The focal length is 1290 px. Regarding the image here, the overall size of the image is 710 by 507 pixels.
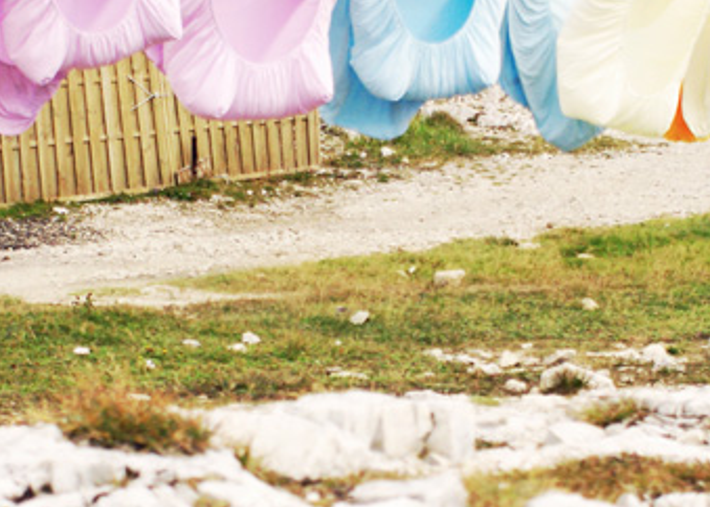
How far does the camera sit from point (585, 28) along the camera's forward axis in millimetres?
9418

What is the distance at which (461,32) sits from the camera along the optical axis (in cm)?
952

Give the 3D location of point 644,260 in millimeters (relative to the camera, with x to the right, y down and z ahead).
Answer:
(3396, 89, 15268)

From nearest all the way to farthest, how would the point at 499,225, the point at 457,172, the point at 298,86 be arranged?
the point at 298,86, the point at 499,225, the point at 457,172

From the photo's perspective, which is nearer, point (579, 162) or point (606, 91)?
point (606, 91)

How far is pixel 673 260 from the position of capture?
49.9 feet

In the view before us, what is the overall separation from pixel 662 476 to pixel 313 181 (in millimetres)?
17946

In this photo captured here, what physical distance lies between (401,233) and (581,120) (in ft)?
30.7

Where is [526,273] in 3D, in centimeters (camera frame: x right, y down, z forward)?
(194, 23, 1461)

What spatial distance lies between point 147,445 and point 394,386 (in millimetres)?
3570

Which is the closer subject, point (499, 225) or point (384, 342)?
point (384, 342)

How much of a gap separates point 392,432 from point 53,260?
1072cm

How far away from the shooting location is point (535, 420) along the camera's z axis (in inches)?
282

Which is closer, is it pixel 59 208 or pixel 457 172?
pixel 59 208

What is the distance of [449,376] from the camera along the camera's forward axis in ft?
31.4

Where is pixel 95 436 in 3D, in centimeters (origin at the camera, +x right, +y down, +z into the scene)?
(-115, 81, 566)

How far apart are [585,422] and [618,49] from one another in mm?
3393

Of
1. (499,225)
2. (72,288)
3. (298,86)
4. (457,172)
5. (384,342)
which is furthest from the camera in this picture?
(457,172)

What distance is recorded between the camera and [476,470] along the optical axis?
598 centimetres

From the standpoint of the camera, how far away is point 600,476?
5920 millimetres

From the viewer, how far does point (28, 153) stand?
19.4m

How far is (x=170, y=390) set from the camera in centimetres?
850

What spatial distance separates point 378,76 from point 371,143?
17580mm
